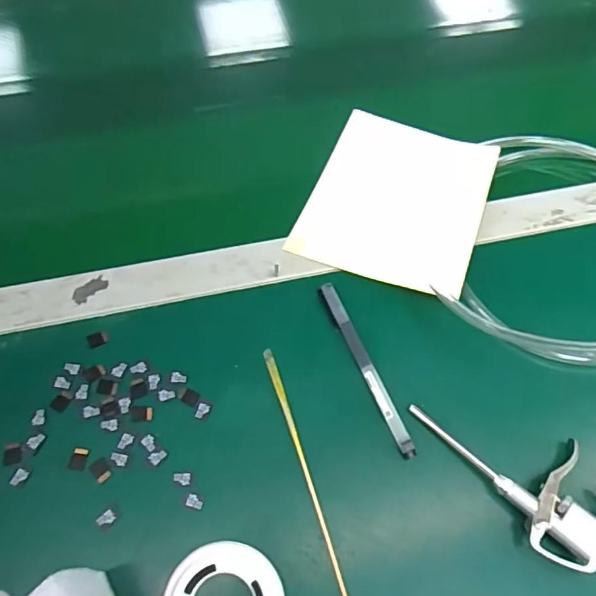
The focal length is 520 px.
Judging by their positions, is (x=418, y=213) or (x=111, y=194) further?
(x=111, y=194)

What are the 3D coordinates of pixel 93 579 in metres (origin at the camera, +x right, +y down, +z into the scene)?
(-0.120, 0.165, 0.295)

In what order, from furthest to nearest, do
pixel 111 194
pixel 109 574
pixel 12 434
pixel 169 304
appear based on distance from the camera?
1. pixel 111 194
2. pixel 169 304
3. pixel 12 434
4. pixel 109 574

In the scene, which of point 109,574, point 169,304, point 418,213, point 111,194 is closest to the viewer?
point 109,574

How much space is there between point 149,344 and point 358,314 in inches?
6.49

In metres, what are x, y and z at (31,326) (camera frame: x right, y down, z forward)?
(-0.210, 0.023, 0.402)

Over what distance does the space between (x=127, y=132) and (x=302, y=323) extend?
2.206ft

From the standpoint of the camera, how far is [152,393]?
1.241 ft

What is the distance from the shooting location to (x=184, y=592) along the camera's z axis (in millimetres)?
308

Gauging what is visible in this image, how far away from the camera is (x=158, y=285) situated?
0.419 meters

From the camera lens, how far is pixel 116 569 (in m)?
0.322

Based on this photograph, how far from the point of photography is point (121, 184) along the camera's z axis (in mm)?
923

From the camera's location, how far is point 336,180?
48.7 cm

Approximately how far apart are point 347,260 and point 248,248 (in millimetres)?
84

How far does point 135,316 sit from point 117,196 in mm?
592

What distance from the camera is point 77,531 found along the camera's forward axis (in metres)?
0.330

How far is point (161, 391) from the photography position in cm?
37.9

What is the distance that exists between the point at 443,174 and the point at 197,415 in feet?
0.996

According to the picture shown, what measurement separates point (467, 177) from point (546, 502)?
0.274m

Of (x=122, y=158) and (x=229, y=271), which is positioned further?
(x=122, y=158)

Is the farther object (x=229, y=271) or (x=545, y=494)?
(x=229, y=271)

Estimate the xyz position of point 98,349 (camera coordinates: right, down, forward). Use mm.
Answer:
(-155, 40, 396)

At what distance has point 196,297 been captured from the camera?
0.413m
